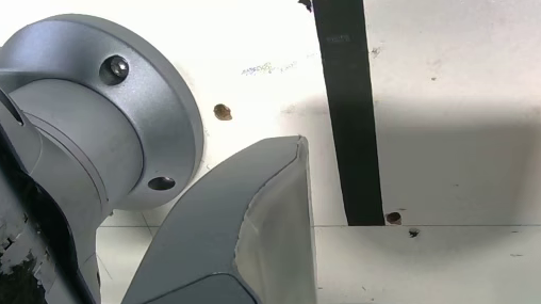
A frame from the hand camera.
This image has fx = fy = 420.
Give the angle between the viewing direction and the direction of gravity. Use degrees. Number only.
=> 35
